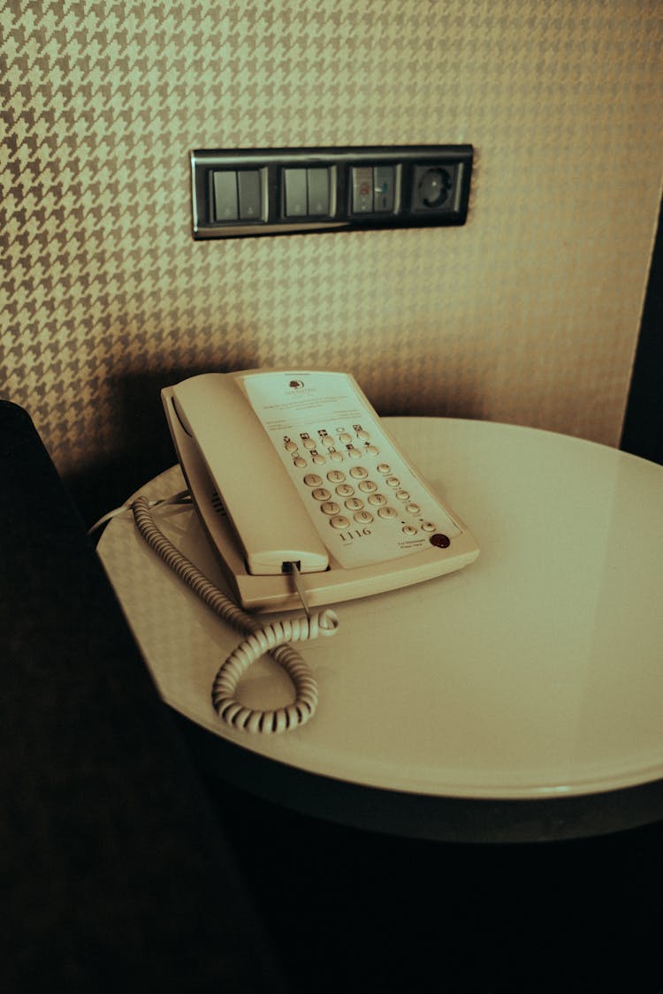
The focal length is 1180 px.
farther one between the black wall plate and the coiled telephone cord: black wall plate
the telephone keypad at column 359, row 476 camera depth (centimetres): 91.7
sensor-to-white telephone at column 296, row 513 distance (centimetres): 84.0
